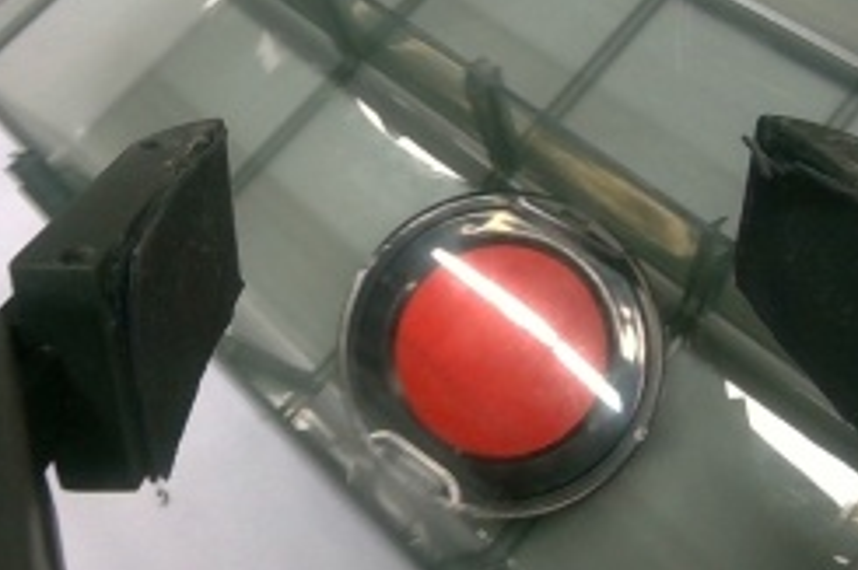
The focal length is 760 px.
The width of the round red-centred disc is 4.0 centimetres.
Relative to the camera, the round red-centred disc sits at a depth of 14.6 centimetres.
